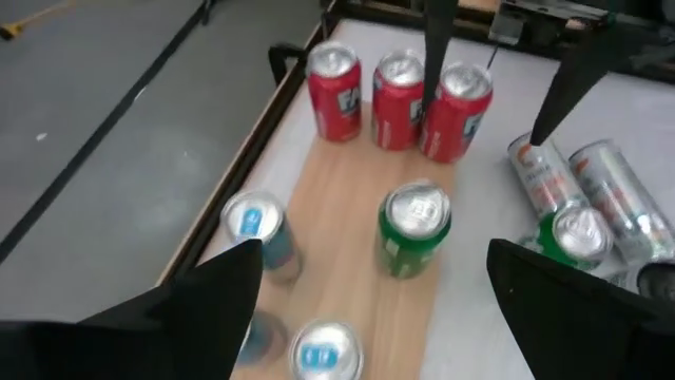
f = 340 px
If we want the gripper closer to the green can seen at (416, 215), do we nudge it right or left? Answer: Right
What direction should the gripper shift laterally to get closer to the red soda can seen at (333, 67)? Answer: Left
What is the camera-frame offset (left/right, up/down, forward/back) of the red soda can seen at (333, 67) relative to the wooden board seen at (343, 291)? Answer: Left by 0.4 in; up by 9.7 in; back by 0.2 in
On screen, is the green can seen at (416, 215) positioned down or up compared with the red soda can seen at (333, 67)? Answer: Down
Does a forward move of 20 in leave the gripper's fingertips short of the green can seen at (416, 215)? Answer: No
